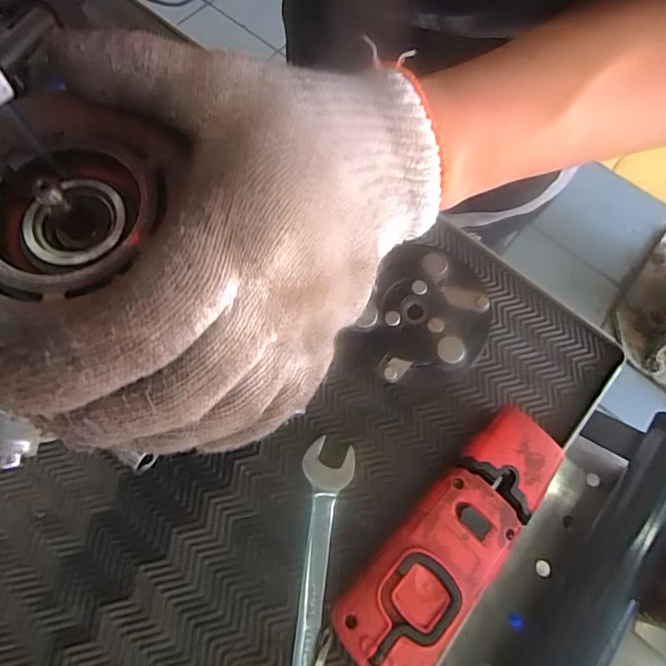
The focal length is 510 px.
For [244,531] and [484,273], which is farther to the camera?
[484,273]

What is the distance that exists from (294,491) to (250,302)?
205 mm

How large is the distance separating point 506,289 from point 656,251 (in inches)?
44.86

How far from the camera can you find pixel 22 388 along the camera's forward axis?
14.7cm

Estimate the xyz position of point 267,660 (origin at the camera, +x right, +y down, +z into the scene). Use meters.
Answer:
(-0.034, 0.176, 0.307)

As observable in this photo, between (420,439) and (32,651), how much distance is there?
0.795ft

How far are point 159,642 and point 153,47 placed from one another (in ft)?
0.985

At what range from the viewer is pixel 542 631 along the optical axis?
357 millimetres

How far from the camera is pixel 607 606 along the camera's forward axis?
13.05 inches

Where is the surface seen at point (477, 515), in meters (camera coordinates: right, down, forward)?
(0.084, 0.103, 0.302)

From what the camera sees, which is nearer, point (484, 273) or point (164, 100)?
point (164, 100)

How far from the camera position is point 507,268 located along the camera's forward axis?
37.2 centimetres

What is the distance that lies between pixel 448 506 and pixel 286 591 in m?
0.105

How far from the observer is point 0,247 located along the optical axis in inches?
6.86

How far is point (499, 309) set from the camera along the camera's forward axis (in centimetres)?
36.5

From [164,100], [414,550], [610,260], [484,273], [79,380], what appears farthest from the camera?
[610,260]

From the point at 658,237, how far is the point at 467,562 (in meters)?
1.286

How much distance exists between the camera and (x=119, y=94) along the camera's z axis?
17.6 cm

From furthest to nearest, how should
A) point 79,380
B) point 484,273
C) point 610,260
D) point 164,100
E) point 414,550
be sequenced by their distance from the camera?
point 610,260, point 484,273, point 414,550, point 164,100, point 79,380

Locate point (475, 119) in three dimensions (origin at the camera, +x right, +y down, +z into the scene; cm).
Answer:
(5.7, -8.5, 19.0)

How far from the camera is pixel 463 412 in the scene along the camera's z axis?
348mm

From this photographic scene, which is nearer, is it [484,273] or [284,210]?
[284,210]

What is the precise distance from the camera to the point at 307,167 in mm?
161
